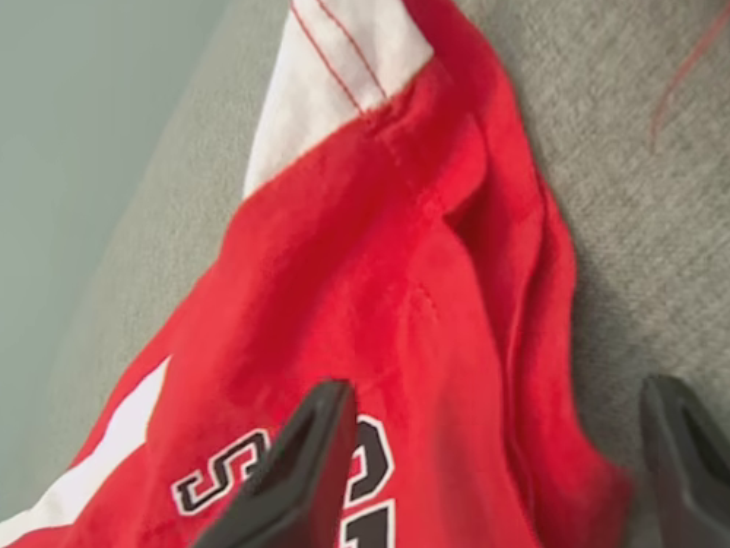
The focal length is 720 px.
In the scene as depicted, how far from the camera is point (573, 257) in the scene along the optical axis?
11.8 centimetres

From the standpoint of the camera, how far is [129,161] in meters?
0.76

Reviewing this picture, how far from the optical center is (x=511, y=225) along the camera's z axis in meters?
0.13

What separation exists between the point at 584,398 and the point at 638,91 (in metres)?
0.05

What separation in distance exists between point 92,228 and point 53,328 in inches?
6.12

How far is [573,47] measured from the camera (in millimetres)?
128

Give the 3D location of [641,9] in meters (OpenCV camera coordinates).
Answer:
(0.046, -0.044, 0.117)

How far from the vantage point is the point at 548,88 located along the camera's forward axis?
0.13 meters

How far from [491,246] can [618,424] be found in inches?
1.57

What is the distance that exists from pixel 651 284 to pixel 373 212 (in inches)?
2.57

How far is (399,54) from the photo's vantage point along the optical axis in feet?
0.48

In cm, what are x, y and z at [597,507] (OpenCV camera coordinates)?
(3.4, 3.4, 9.8)

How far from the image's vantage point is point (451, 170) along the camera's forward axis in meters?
0.14

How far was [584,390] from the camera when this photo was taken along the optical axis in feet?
0.37

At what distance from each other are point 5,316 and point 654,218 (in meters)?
0.87

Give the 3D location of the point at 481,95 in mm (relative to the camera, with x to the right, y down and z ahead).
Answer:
(23, -34, 141)

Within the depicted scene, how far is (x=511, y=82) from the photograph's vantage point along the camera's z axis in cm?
13.8
